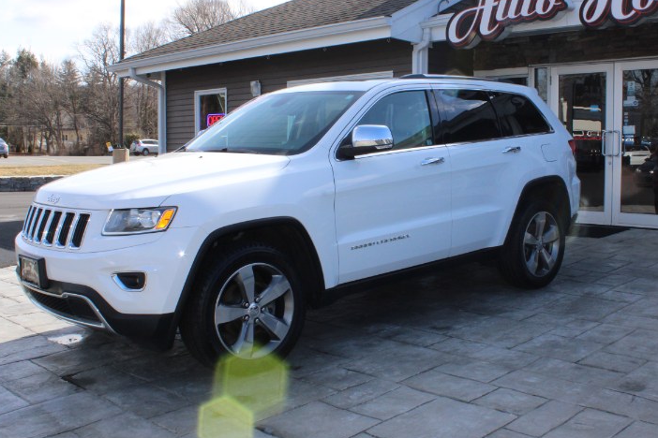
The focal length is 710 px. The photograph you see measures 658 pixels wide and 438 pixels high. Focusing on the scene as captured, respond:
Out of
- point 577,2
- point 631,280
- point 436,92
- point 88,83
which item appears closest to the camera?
point 436,92

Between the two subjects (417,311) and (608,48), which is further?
(608,48)

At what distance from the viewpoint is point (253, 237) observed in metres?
4.27

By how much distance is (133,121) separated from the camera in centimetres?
6597

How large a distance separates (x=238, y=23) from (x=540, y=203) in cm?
1070

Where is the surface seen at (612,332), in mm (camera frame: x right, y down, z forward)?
(2036, 818, 5004)

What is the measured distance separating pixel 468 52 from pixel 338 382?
7970mm

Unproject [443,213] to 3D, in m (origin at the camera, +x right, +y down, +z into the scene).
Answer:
(0.85, -0.04, 5.21)

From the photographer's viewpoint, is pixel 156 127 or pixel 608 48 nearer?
pixel 608 48

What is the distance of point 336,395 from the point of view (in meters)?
3.98

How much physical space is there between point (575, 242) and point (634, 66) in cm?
267

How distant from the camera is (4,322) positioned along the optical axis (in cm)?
571

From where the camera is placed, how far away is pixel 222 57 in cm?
1291

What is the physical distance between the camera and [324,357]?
4662 millimetres

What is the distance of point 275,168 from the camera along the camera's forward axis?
4338mm

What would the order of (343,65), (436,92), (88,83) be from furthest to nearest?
1. (88,83)
2. (343,65)
3. (436,92)

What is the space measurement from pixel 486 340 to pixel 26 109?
69.6m

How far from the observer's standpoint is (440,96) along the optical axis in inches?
217

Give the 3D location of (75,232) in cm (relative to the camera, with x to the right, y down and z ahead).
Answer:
(-142, 7, 403)

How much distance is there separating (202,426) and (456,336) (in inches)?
82.2

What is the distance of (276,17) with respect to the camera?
13804 millimetres

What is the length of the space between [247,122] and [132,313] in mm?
1938

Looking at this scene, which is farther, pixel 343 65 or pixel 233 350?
pixel 343 65
